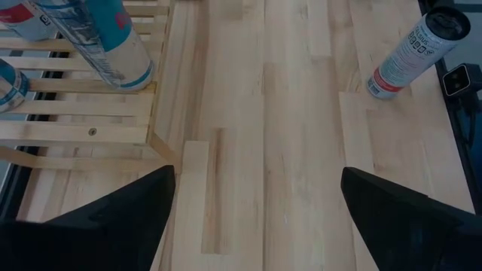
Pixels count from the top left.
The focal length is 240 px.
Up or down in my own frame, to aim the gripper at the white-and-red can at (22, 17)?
You'd move up.
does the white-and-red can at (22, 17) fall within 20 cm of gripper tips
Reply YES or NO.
NO
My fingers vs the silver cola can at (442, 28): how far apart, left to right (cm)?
It's 24.4 cm right.
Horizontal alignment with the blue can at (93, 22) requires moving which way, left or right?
That's left.
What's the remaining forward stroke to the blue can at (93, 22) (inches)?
Approx. 3.8 in.
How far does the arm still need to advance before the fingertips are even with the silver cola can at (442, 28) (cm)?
Around 24.2 cm forward.
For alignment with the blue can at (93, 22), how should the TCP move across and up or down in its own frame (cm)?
Move 12.0 cm left and 7.5 cm up.
